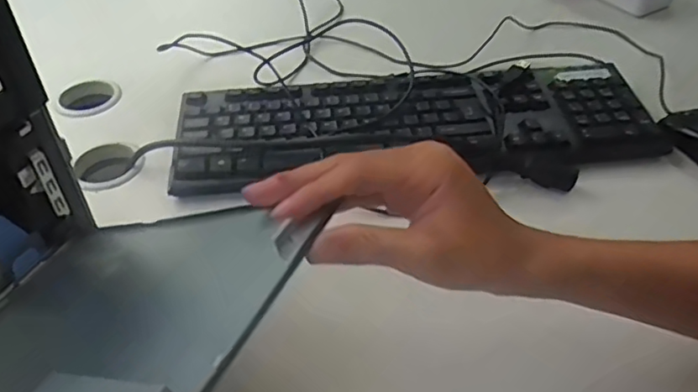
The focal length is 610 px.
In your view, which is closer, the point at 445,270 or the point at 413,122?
the point at 445,270

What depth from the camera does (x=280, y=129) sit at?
56.6 centimetres

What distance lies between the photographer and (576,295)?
14.21 inches

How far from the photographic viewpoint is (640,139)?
552 millimetres

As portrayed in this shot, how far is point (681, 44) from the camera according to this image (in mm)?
769

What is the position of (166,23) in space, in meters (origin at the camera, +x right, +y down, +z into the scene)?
(-0.299, -0.283, 1.008)

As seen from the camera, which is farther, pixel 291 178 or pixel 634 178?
pixel 634 178

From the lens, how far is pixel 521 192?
0.529 metres

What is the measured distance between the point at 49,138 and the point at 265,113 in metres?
0.205

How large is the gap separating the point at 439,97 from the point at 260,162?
0.613 feet

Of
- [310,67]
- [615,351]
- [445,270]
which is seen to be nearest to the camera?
[445,270]

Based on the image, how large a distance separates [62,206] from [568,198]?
408mm

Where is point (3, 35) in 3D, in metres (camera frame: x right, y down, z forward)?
(-0.210, -0.098, 0.375)

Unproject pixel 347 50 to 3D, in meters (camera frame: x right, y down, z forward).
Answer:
(-0.002, -0.170, 0.718)

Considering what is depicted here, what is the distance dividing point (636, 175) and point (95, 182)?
1.586 feet

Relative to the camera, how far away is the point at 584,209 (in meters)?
0.531

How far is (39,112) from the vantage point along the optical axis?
415mm

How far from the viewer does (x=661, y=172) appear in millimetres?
539

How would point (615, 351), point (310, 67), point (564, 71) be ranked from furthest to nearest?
point (310, 67)
point (564, 71)
point (615, 351)

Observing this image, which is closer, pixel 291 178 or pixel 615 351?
pixel 291 178

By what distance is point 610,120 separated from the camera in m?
0.559

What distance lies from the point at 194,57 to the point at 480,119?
339mm

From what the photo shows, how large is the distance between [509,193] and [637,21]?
14.79 inches
